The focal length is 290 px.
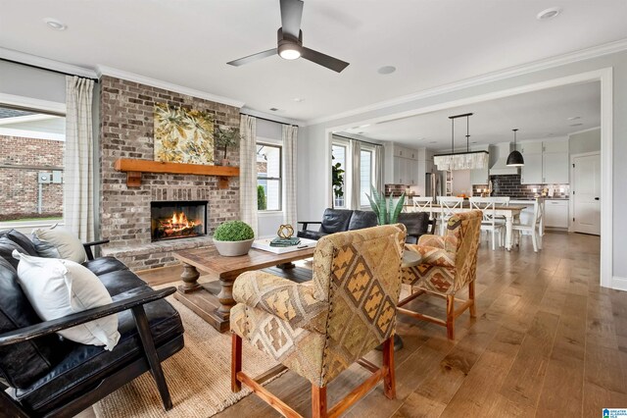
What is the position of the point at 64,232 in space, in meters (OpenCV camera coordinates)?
(-2.21, 0.20, 2.60)

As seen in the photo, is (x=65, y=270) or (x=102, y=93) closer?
(x=65, y=270)

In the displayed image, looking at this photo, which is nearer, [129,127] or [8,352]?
[8,352]

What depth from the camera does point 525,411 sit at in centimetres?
144

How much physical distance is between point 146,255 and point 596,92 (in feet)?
24.1

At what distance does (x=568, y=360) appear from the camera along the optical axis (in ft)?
6.17

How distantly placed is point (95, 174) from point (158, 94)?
57.1 inches

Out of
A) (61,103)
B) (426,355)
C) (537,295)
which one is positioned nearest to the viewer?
(426,355)

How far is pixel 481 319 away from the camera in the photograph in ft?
8.23

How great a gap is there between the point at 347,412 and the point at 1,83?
4.96 meters

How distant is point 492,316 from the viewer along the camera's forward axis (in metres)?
2.56

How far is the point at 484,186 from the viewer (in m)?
9.62

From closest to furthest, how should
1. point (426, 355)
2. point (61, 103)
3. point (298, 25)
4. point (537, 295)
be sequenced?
point (426, 355) < point (298, 25) < point (537, 295) < point (61, 103)

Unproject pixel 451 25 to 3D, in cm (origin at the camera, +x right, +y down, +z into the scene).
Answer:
(135, -180, 287)

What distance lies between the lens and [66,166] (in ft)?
12.4

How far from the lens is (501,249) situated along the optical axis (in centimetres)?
549

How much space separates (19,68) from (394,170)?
8160mm

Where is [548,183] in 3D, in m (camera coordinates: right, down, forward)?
(6.77, -0.72, 8.45)

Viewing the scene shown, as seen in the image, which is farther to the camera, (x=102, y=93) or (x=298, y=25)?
(x=102, y=93)

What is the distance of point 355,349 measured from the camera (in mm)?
1293

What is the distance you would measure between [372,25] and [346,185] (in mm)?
5273

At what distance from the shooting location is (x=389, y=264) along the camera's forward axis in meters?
1.36

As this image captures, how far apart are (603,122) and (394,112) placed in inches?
106
